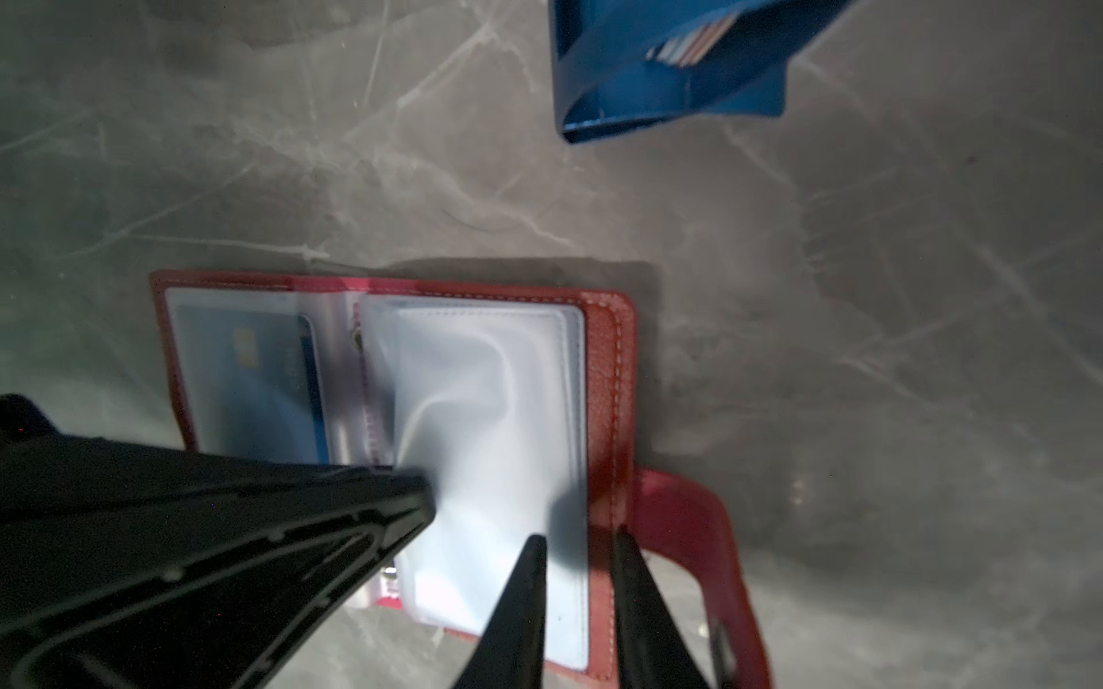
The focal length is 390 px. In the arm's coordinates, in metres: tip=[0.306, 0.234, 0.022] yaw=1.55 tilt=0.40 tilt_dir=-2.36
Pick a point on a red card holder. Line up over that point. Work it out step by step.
Red card holder: at (602, 388)
Where the gripper would land: (573, 540)
Error right in the image ≈ 0.006 m
Error up in the image ≈ 0.039 m
Image right, in the arm's axes = (cos(yaw), sin(yaw)) = (cos(1.55), sin(1.55)) = (0.021, 1.000)
Image up, in the arm's axes = (-sin(yaw), cos(yaw)) = (-1.000, 0.021)
Move = error right · image right + error up · image up = 0.006 · (0.021, 1.000) + 0.039 · (-1.000, 0.021) = (-0.039, 0.007) m
New position = tip + move = (0.306, 0.234) + (-0.039, 0.007) = (0.267, 0.241) m
Distance to move = √((-0.039)² + 0.007²) = 0.040 m
Lined up already (within 0.02 m)? 0.040 ≥ 0.02, so no
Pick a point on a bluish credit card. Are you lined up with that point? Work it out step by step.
Bluish credit card: at (263, 388)
Where the gripper would land: (573, 540)
Error right in the image ≈ -0.102 m
Error up in the image ≈ 0.030 m
Image right, in the arm's axes = (cos(yaw), sin(yaw)) = (cos(1.55), sin(1.55)) = (0.021, 1.000)
Image up, in the arm's axes = (-sin(yaw), cos(yaw)) = (-1.000, 0.021)
Move = error right · image right + error up · image up = -0.102 · (0.021, 1.000) + 0.030 · (-1.000, 0.021) = (-0.032, -0.101) m
New position = tip + move = (0.306, 0.234) + (-0.032, -0.101) = (0.274, 0.133) m
Distance to move = √((-0.032)² + (-0.101)²) = 0.106 m
Lined up (within 0.02 m)? 0.106 ≥ 0.02, so no
